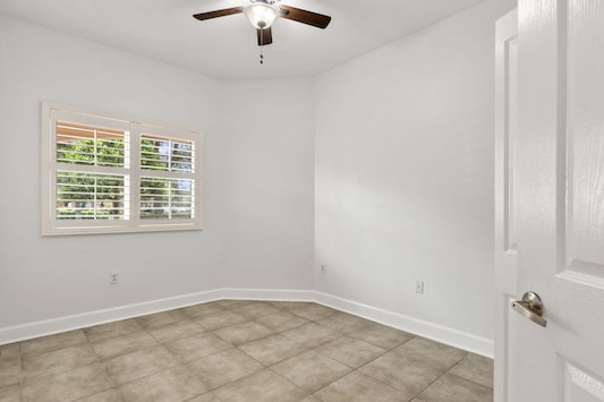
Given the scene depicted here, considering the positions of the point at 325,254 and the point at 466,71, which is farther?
the point at 325,254

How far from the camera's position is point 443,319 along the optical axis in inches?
113

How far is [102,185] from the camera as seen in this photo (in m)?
3.27

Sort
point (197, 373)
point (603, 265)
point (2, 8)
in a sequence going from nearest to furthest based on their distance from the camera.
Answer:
point (603, 265), point (197, 373), point (2, 8)

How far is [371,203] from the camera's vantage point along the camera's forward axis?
3.47 m

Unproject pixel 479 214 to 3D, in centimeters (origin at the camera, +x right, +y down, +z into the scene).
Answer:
(147, 12, 265)

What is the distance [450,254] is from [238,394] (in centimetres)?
206

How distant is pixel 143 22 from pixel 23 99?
128 cm

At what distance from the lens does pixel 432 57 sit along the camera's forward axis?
3007 mm

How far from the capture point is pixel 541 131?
2.74 feet

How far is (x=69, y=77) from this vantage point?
3.10m

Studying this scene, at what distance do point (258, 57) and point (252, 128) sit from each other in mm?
886

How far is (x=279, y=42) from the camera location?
3.29 metres

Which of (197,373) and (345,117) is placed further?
(345,117)

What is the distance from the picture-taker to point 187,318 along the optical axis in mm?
3353

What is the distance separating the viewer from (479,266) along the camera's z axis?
8.69 feet

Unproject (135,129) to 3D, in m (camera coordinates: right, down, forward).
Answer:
(-1.82, -0.78, 3.48)

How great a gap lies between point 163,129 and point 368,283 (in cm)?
291

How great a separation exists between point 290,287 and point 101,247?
7.19ft

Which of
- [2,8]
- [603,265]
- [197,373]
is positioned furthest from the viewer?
[2,8]

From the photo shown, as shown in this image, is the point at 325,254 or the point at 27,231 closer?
the point at 27,231

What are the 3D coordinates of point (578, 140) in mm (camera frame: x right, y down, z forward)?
(625, -135, 732)

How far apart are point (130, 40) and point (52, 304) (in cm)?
268
